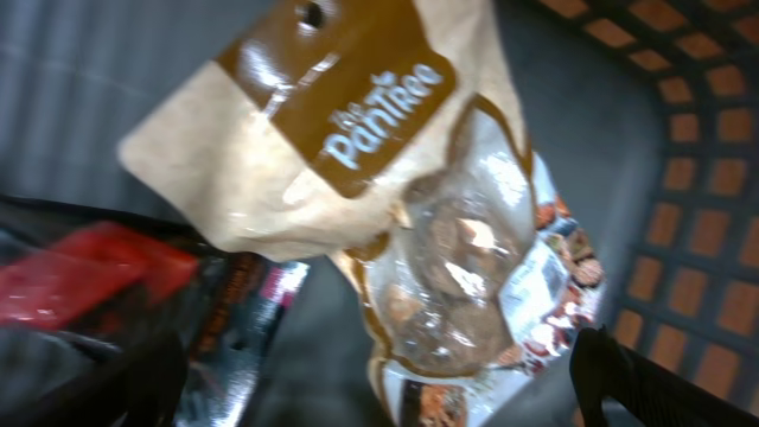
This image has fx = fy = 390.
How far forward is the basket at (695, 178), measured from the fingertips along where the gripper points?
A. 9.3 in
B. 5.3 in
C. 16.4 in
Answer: B.
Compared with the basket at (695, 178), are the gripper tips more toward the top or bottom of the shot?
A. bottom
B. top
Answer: A.
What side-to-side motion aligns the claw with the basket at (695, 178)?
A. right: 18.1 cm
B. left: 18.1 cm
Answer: A.
